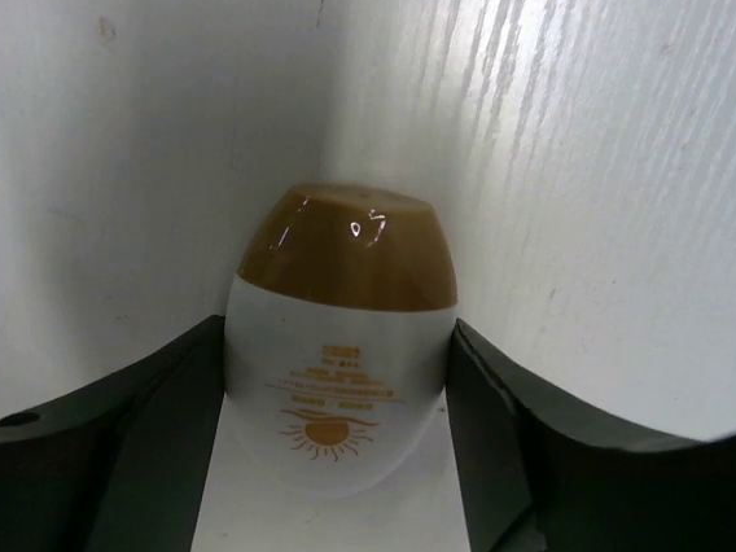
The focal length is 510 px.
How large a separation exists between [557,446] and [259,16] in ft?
0.351

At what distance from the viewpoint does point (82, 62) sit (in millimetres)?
119

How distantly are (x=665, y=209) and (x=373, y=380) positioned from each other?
0.089m

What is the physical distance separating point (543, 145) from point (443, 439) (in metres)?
0.098

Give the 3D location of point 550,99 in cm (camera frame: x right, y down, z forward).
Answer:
(4.4, -4.3, 12.2)

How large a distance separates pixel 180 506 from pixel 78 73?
4.06 inches

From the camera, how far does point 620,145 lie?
0.127 m

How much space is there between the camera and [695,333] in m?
0.150

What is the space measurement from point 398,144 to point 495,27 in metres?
0.034

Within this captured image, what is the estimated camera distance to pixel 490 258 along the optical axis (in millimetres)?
140

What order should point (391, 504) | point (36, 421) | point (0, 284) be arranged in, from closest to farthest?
1. point (36, 421)
2. point (0, 284)
3. point (391, 504)

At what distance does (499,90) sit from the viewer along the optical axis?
121mm

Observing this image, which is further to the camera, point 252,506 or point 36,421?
point 252,506

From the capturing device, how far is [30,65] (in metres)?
0.119

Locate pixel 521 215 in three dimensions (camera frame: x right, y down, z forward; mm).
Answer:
(41, -16, 135)

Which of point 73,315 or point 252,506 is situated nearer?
point 73,315

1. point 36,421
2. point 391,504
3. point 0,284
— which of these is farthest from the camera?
point 391,504

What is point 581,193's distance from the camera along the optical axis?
132mm

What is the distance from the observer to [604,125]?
12.5 centimetres

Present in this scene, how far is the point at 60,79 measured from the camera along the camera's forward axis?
120 millimetres

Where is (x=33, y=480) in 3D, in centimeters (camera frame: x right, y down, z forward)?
(-3.9, 2.4, 5.8)

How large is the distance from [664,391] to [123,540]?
6.05 inches

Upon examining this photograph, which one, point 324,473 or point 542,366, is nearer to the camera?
point 324,473
